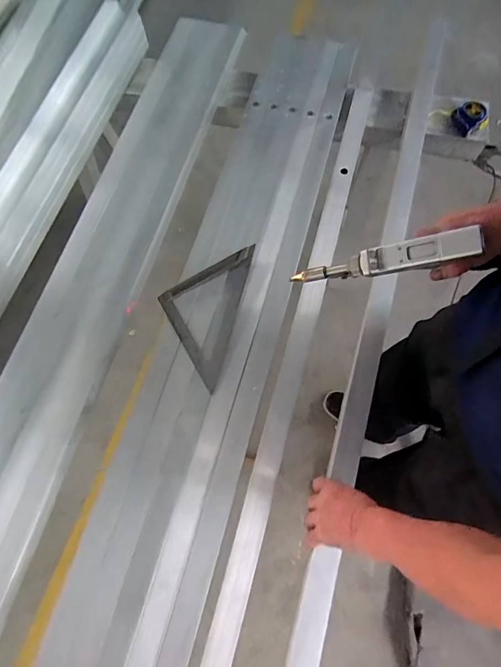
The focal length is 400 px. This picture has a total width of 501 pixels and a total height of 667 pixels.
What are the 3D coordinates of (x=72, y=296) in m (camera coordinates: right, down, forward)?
(-0.324, -0.067, 0.732)

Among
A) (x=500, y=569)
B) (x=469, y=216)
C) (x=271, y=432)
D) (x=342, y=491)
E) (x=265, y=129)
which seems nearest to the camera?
(x=500, y=569)

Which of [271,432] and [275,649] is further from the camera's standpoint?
[275,649]

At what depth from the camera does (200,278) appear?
2.414 feet

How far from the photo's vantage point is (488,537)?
1.196 feet

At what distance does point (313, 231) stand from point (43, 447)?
63.1cm

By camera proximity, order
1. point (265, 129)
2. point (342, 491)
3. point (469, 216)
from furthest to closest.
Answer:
point (265, 129), point (342, 491), point (469, 216)

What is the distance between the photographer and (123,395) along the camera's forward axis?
4.104 feet

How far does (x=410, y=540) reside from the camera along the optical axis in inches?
16.83

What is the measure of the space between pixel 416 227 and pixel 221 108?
56.3 centimetres

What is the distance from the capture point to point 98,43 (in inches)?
34.38

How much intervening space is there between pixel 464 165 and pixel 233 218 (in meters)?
0.589

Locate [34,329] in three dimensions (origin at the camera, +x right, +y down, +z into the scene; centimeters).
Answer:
(-36.7, -0.6, 68.2)

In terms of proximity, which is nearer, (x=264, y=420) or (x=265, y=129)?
(x=264, y=420)

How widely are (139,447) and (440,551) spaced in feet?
1.551

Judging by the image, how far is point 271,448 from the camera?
66.1 centimetres

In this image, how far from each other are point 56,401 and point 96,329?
5.63 inches

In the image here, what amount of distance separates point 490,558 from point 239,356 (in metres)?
0.451

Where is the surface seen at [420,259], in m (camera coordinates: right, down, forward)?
(0.199, -0.086, 0.470)

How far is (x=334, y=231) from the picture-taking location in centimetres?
80.7

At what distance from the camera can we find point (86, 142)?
98.1 cm

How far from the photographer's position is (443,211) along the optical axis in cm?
101.4

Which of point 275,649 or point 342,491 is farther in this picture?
point 275,649
